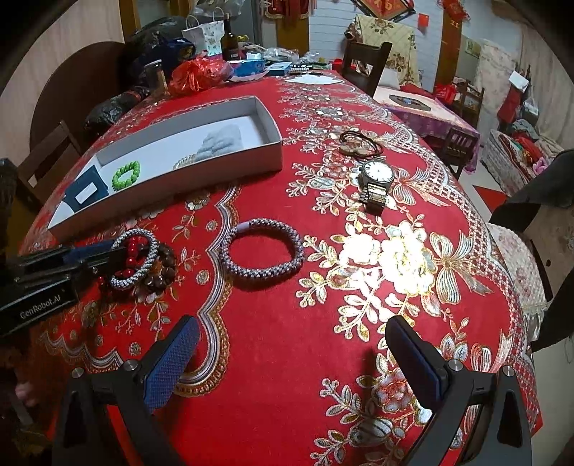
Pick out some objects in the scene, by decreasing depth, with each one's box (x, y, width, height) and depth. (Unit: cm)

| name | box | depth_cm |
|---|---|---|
| dark wooden chair | [425, 128, 53, 52] | 114.0 |
| white cardboard box | [48, 96, 234, 146] | 29.4 |
| black cord bracelet | [339, 130, 45, 28] | 26.8 |
| green bead bracelet | [112, 161, 28, 30] | 22.5 |
| silver wristwatch | [358, 157, 37, 54] | 19.5 |
| brown bead bracelet | [143, 243, 33, 51] | 14.3 |

